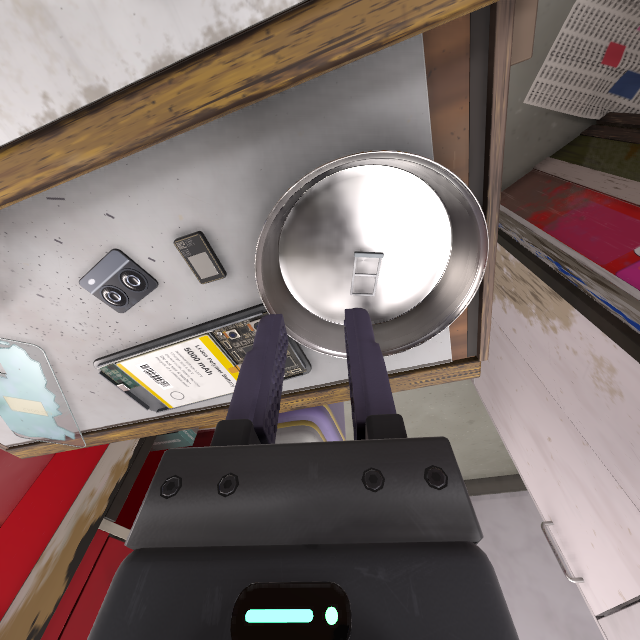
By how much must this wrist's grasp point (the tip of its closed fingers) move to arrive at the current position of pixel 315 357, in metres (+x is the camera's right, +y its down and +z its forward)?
(-0.001, 0.027, 0.090)

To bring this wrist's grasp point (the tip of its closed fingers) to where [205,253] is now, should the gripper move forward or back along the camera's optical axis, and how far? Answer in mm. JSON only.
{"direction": "forward", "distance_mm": 31}

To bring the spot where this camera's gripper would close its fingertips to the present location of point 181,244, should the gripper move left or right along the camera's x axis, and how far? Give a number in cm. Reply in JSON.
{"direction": "left", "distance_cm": 7.6}

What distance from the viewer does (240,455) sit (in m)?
0.07

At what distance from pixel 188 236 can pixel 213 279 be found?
28mm

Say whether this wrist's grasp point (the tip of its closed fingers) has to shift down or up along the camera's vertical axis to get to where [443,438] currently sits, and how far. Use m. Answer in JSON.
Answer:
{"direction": "down", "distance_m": 0.025}

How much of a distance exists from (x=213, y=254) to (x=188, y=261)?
0.02 m

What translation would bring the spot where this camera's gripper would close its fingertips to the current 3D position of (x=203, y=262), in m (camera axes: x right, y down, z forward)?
(-0.066, -0.036, 0.035)

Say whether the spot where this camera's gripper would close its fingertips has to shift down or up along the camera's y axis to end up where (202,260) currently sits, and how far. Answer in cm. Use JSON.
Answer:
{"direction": "up", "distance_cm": 3.7}

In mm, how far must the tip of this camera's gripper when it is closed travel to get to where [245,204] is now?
75

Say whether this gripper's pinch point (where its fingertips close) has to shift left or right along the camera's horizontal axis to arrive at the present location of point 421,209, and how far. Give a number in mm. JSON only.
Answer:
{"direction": "right", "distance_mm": 53}

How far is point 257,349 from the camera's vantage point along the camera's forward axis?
0.355ft

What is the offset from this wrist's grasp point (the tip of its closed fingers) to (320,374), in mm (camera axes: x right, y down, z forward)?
(3, 43, 102)

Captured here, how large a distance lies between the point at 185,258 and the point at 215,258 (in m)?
0.02

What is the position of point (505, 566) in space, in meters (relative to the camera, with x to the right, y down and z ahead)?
(1.052, 1.398, 1.602)

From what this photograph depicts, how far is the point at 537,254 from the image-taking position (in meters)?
0.59

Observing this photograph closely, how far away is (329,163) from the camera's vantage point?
0.11 meters

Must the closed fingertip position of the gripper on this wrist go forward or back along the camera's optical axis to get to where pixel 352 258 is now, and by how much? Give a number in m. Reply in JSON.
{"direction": "forward", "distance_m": 0.027}

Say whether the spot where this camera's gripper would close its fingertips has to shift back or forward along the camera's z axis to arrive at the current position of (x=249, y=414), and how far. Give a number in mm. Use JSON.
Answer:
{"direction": "back", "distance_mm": 44}

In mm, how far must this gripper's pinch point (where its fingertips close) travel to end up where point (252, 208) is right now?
73
